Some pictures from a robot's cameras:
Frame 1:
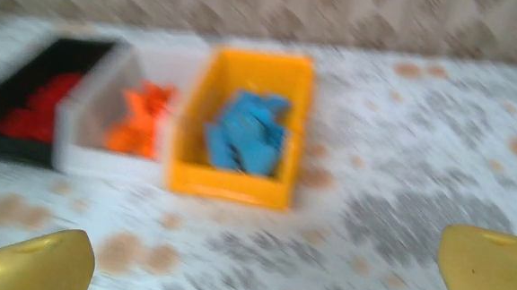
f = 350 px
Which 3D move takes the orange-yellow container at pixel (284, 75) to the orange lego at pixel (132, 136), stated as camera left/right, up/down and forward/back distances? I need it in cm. 17.4 centimeters left, 7.1 centimeters down, 1.7 centimeters back
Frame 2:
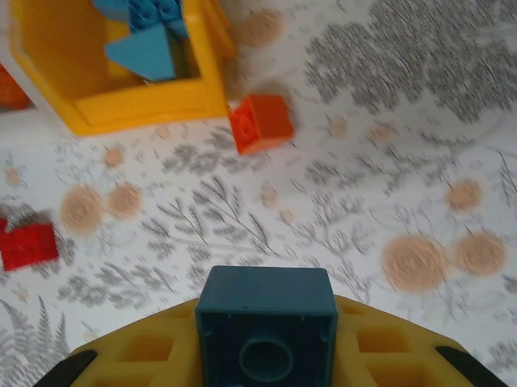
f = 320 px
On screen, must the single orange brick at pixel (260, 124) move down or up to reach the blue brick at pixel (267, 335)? down
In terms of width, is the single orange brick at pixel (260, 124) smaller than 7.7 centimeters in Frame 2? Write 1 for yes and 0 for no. 1
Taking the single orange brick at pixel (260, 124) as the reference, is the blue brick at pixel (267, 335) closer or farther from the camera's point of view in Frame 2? closer
